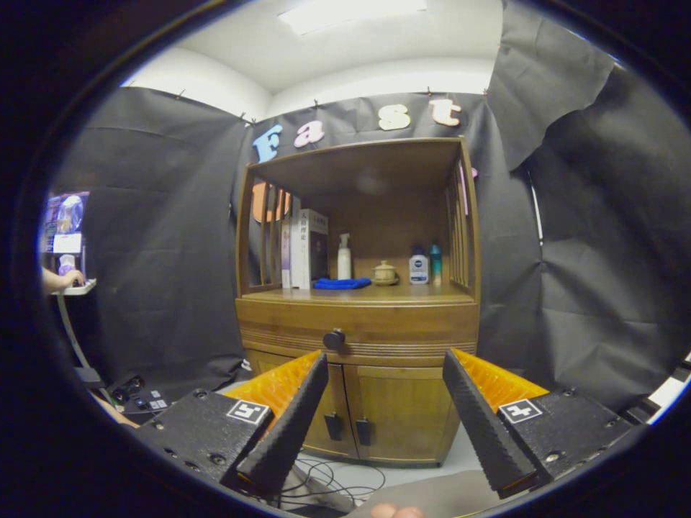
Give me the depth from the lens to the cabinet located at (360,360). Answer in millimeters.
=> 430 millimeters
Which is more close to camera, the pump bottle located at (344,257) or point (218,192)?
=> the pump bottle located at (344,257)
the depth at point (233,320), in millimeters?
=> 1348 millimeters
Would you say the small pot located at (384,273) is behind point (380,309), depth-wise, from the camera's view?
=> yes
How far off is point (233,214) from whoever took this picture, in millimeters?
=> 1333 millimeters
